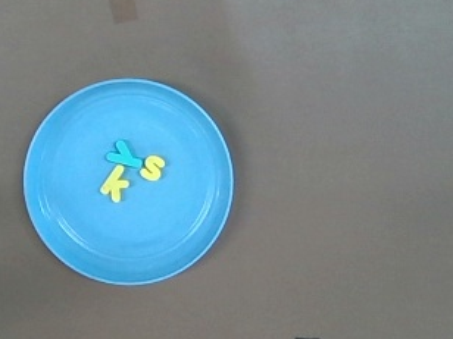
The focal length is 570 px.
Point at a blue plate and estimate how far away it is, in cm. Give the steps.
Pixel: (137, 234)
Edge pixels: (24, 181), (233, 181)
Size in the image = 233 - 24 = 209 px
True size ≈ 19.8 cm
Distance = focal length * true size / size in the image = 570 * 19.8 / 209 = 54.0 cm
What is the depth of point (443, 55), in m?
0.548
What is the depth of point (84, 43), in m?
0.549
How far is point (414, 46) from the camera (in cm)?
54.7
